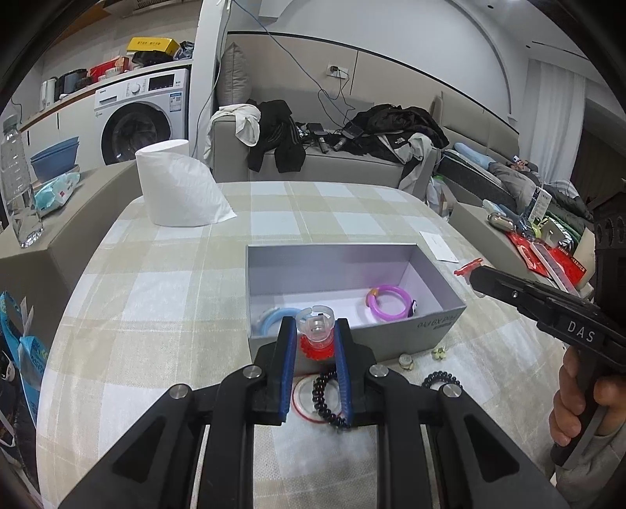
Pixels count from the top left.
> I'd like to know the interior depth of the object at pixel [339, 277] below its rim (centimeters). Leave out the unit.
6.0
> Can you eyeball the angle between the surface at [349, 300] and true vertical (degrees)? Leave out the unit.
86
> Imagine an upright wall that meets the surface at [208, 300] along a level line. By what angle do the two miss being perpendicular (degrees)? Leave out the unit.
0
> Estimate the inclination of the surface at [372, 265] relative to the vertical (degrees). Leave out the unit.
4
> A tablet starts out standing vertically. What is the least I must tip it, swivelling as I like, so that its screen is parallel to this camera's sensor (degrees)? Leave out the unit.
36
